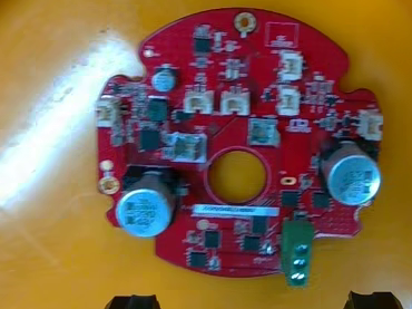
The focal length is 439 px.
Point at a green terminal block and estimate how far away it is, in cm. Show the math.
Pixel: (295, 252)
Edges: (291, 286), (300, 216)
Size in the image = sqrt((300 - 291)**2 + (286 - 216)**2) = 71 px
Physical size ~ 2.2 cm
Distance = focal length * physical size / size in the image = 439 * 2.2 / 71 = 13.6 cm
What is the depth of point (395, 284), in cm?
15.6
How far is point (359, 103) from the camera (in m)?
0.139
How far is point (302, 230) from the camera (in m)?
0.141
